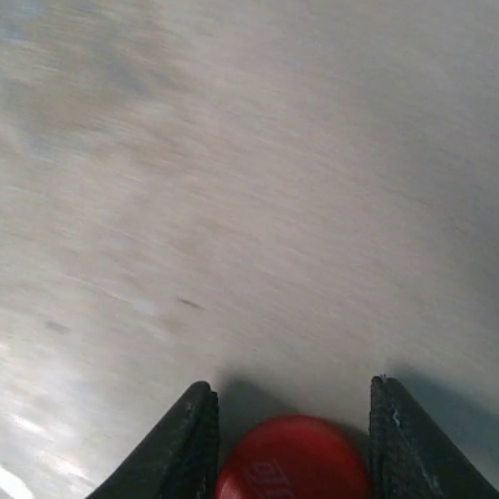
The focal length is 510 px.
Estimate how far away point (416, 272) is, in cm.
10.6
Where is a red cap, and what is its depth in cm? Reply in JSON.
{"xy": [294, 483], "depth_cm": 8.4}
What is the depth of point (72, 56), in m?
0.121
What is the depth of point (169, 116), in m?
0.116
